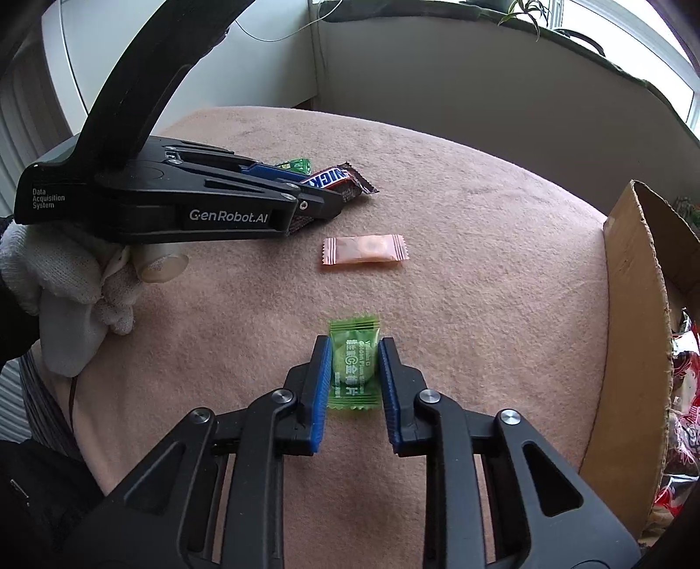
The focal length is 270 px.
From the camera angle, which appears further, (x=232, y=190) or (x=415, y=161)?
(x=415, y=161)

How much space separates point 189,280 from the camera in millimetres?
153

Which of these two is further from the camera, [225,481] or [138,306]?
[138,306]

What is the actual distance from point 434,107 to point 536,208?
0.543 metres

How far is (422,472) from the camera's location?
9.0 cm

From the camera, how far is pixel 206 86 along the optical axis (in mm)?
397

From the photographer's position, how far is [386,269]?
0.153m

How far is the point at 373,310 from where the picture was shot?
13.9cm

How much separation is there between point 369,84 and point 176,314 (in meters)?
0.735

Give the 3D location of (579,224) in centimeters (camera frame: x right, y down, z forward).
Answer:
(20.0, -4.6, 17.1)

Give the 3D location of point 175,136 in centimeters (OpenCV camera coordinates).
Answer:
(-27.6, -22.1, 31.5)

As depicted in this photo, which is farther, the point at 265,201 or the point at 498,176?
the point at 498,176

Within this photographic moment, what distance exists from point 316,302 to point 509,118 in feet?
2.137

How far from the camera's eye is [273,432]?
0.204 ft

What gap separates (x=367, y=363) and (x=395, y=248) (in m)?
0.071

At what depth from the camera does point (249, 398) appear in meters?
0.112

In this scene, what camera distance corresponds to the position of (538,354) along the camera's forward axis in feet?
0.382
